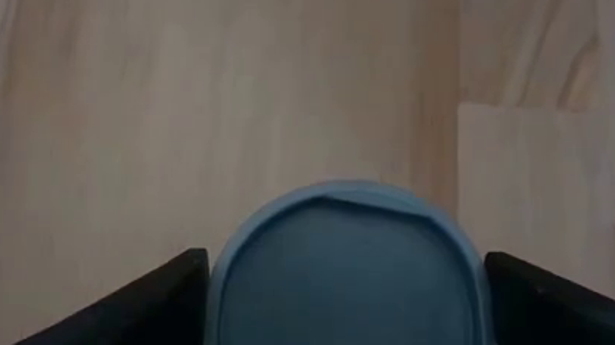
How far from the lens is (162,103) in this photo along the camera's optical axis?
13.9cm

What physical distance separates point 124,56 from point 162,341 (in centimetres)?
9.3

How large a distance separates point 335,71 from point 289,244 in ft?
0.201

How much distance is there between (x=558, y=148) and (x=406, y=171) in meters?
0.047

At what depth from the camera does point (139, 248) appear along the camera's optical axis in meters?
0.131

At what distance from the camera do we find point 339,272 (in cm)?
10.3

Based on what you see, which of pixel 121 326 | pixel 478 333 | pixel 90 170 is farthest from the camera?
pixel 90 170

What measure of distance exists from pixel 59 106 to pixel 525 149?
0.136 metres

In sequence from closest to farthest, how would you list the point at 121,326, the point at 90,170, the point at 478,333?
1. the point at 121,326
2. the point at 478,333
3. the point at 90,170

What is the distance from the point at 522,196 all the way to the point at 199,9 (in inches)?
4.34

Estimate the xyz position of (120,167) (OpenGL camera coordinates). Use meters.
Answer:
(-0.053, 0.001, -0.135)

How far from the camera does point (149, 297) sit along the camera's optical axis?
7.8cm

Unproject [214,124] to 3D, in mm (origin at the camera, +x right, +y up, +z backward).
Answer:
(-27, 14, -138)

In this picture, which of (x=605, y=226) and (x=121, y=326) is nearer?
(x=121, y=326)

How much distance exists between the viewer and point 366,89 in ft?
0.467

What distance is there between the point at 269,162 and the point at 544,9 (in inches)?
3.88

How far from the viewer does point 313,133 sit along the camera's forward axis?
5.48 inches

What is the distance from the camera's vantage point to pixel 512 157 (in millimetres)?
140

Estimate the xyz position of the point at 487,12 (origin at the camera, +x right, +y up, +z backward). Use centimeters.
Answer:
(5.6, 4.9, -14.9)

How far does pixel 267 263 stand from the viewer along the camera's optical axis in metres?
0.103

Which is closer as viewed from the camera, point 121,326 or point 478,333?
point 121,326

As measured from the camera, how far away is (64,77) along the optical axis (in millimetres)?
139

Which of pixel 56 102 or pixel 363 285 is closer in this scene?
pixel 363 285
